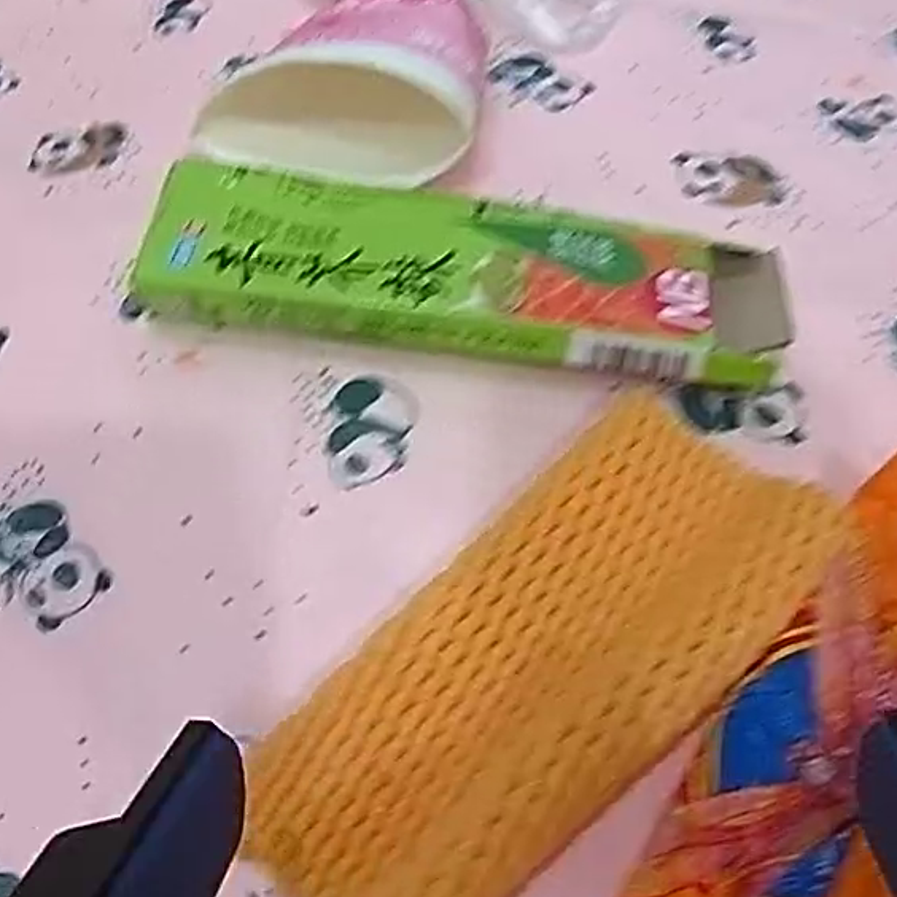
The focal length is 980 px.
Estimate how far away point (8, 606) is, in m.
0.20
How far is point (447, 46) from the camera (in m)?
0.27
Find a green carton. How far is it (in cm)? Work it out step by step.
Pixel: (439, 271)
Edge pixels: (146, 233), (790, 320)
Size in the image = √((790 − 146)² + (320 − 233)²) = 650 px
True size ≈ 17.0 cm
Distance = focal length × true size ÷ size in the image = 980 × 17.0 ÷ 650 = 25.6 cm
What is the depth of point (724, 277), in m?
0.25
